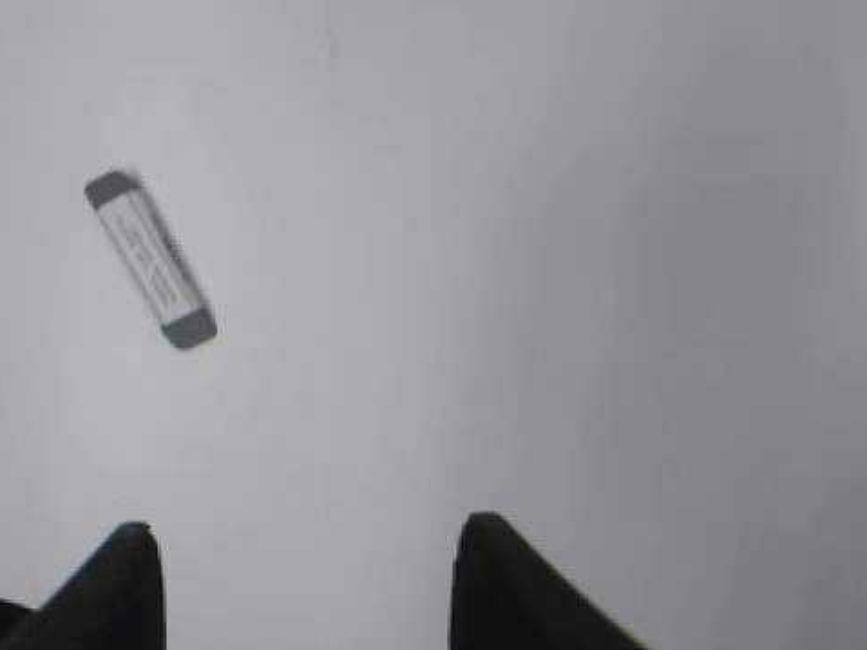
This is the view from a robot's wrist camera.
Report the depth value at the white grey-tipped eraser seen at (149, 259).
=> I'd estimate 30 cm.
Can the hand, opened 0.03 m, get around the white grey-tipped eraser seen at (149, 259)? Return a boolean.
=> True
